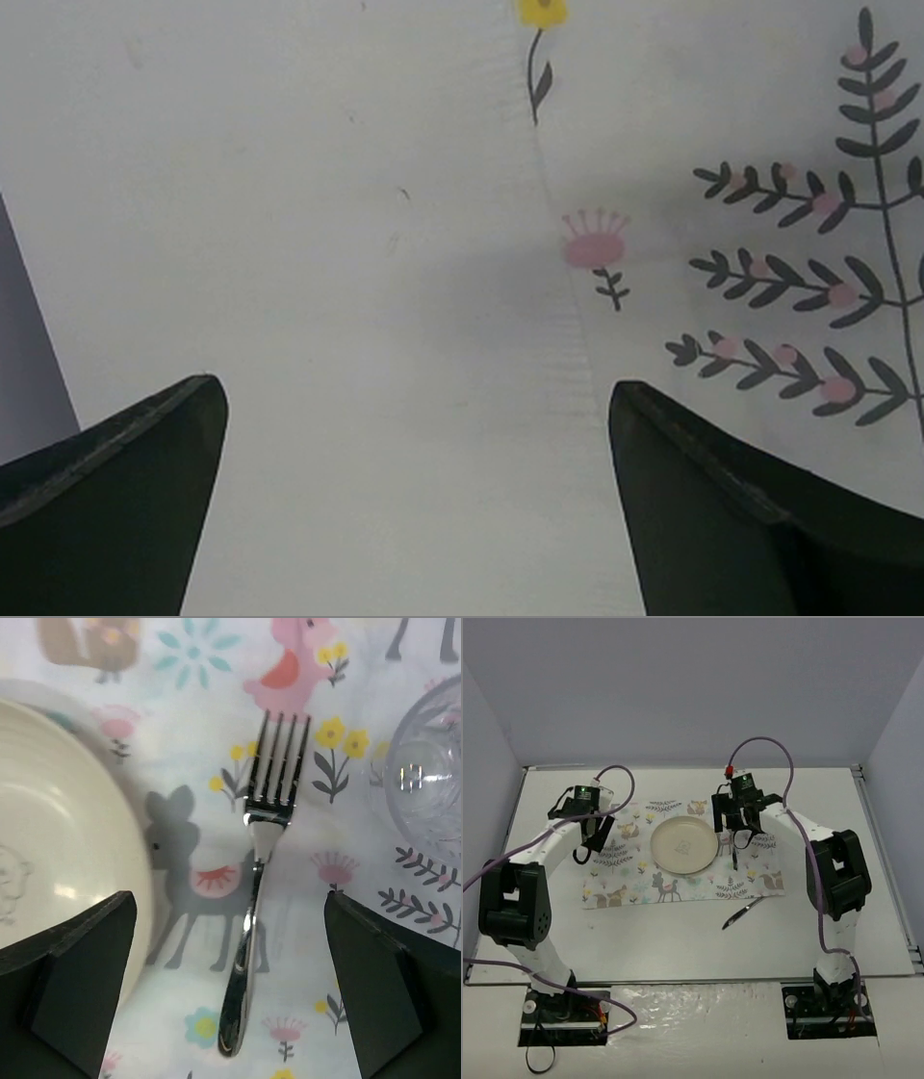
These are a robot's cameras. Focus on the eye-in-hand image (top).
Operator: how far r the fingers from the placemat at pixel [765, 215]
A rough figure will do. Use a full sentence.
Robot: The distance from the fingertips to the placemat at pixel [765, 215] is 0.10m.
